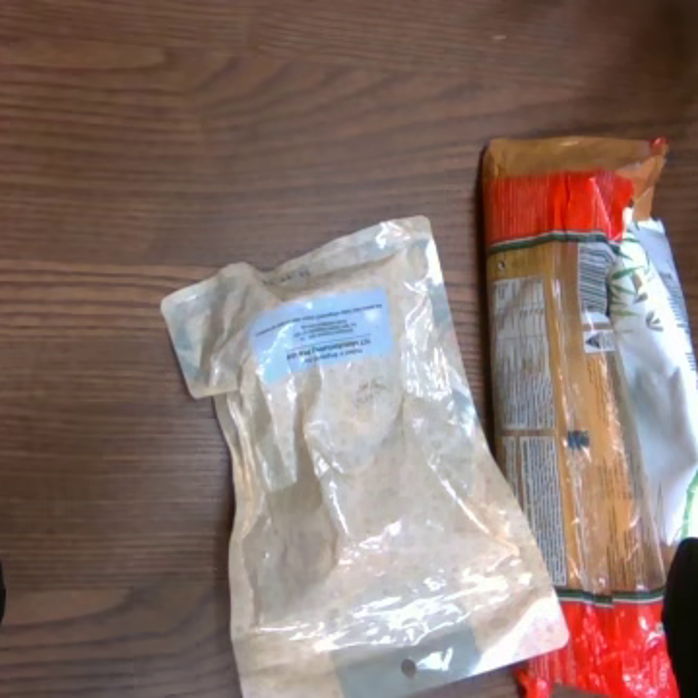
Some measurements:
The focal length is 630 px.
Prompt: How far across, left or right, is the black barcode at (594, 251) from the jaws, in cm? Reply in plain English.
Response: 13.5 centimetres right to line up with the black barcode at (594, 251).

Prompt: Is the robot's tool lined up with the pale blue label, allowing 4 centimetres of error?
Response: nope

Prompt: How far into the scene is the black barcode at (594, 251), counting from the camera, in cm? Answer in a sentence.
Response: I'd say 31.2 centimetres.

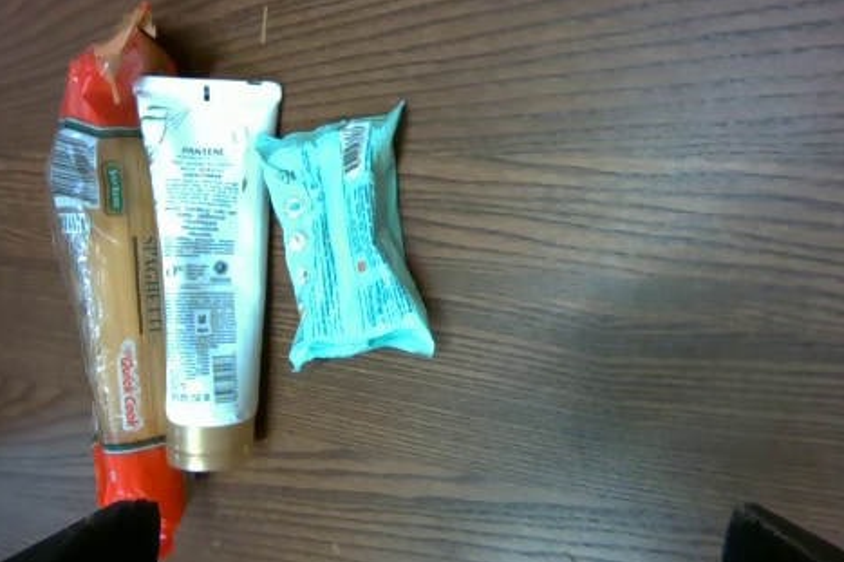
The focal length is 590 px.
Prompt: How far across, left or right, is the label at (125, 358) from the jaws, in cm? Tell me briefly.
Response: 17.3 centimetres left to line up with the label at (125, 358).

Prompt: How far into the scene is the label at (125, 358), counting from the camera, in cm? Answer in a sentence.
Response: I'd say 32.3 centimetres.

